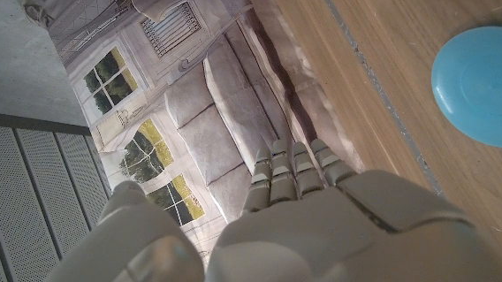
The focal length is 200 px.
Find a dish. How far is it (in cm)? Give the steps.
Location: (493, 85)
Endpoints: (489, 26), (489, 144)
Size in pixels = 144 - 26 = 118 px
True size ≈ 9.6 cm
Depth = focal length · true size / size in pixels = 200 · 9.6 / 118 = 16.3 cm
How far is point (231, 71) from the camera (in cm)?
59.4
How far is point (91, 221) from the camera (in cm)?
128.3
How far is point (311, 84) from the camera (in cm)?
61.1
